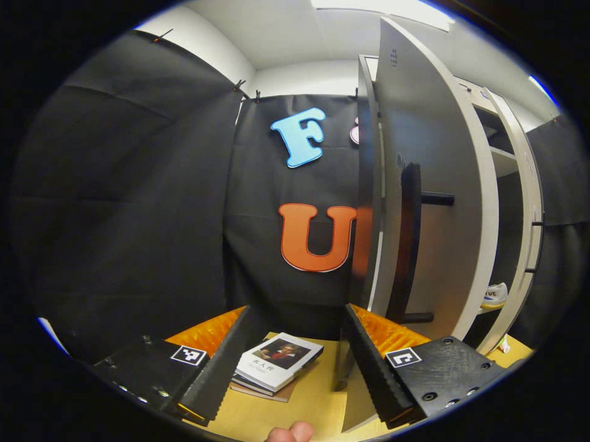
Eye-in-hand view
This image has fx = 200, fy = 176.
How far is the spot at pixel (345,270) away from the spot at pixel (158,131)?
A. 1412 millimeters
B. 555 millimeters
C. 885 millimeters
C. 885 millimeters
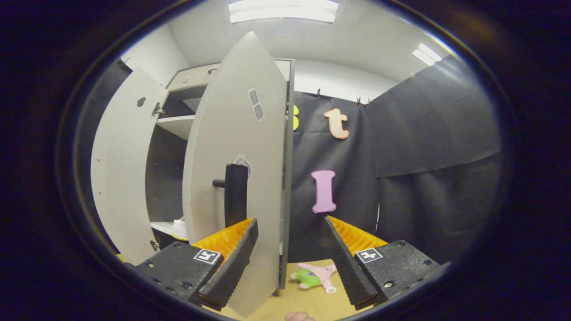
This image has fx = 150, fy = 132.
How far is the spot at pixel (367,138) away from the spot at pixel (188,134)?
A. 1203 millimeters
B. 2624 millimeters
A. 1203 millimeters
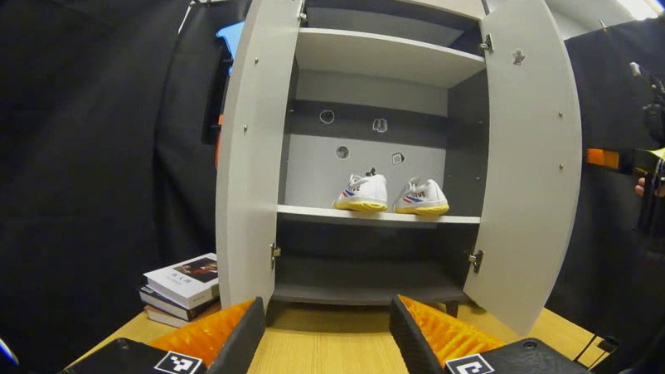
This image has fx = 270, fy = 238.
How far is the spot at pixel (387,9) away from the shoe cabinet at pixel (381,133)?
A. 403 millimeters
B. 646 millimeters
A. 403 millimeters
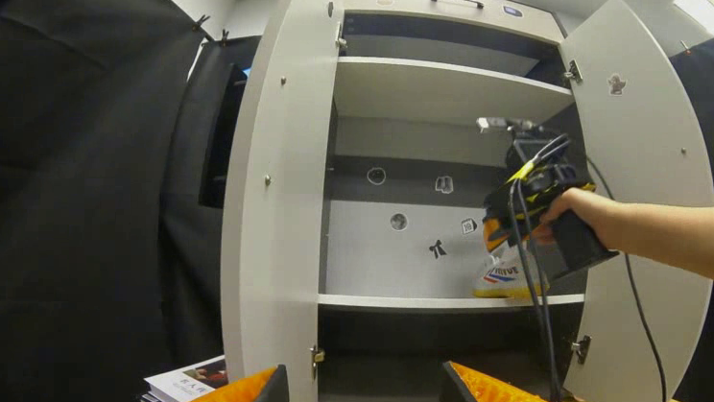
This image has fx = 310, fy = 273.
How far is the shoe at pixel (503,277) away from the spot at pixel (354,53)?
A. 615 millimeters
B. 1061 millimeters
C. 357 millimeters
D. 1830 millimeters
A. 615 millimeters
